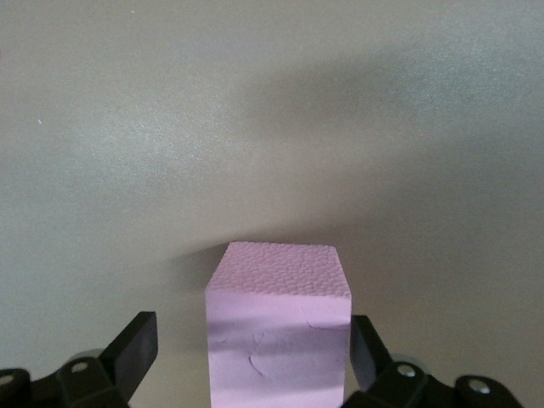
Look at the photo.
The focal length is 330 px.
Give me the difference in range between point 189,344 and point 190,103, the first being farther. In centimeters, please.
=> Depth difference is 3.6 cm.
